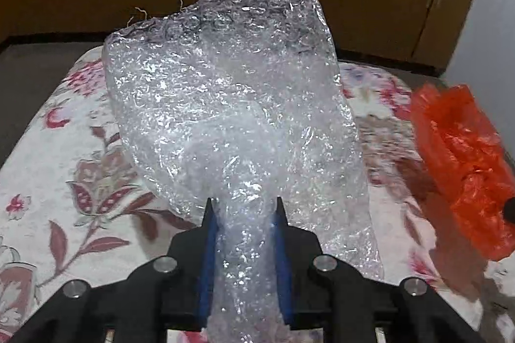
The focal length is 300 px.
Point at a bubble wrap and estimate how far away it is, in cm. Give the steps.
Pixel: (228, 103)
Edges: (170, 206), (356, 128)
Apparent size = √((356 - 170)² + (206 - 128)²) = 202 px
True size ≈ 9.6 cm
Depth = focal length · true size / apparent size = 300 · 9.6 / 202 = 14.3 cm
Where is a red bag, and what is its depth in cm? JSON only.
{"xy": [459, 145], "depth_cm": 20.9}
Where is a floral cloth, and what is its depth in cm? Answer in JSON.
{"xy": [76, 213], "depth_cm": 21.1}
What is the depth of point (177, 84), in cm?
14.0
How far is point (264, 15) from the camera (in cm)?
14.6
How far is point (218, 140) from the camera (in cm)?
12.5
